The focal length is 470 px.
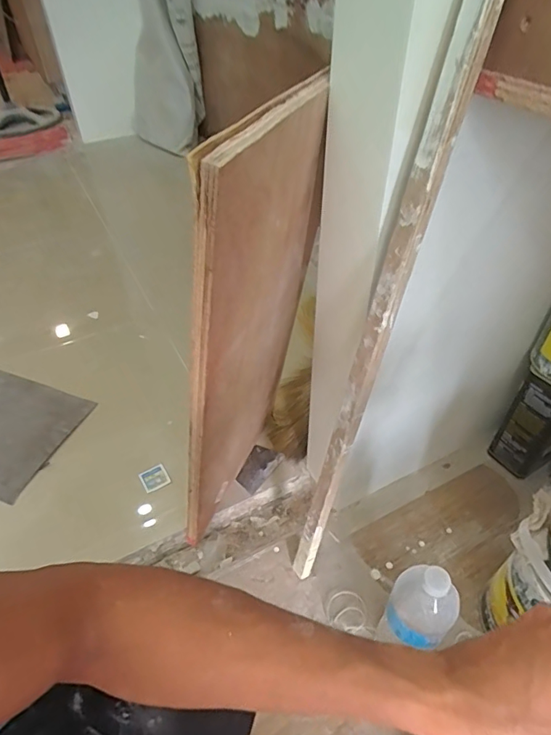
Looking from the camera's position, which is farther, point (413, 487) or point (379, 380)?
point (413, 487)

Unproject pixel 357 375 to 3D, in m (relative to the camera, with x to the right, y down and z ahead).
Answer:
(0.096, 0.010, 0.540)

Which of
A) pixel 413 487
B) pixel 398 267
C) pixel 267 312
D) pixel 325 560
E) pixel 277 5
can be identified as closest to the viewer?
pixel 398 267

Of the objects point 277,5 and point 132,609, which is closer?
point 132,609

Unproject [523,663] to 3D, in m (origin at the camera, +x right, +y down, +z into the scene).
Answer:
(0.146, 0.174, 0.273)

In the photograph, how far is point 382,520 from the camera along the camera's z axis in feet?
2.784

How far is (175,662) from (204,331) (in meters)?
0.260

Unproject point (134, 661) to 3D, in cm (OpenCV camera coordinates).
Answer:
(-9.1, 19.0, 30.1)

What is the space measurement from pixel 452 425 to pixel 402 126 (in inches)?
24.09

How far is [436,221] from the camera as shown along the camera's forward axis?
1.689 ft

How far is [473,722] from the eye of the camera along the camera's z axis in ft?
0.878

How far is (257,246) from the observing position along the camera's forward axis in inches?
18.50

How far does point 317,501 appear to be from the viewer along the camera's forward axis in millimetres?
665

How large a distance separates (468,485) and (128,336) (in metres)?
0.935

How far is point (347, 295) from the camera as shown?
22.64 inches

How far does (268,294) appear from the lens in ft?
1.912

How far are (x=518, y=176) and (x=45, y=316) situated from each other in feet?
3.995

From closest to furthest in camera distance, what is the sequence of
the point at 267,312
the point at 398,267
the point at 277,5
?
the point at 398,267, the point at 267,312, the point at 277,5

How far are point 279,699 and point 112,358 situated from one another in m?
1.154

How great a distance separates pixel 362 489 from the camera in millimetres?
865

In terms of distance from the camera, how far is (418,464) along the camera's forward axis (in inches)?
36.24

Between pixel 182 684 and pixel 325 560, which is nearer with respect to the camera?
pixel 182 684

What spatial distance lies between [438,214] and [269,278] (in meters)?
0.201
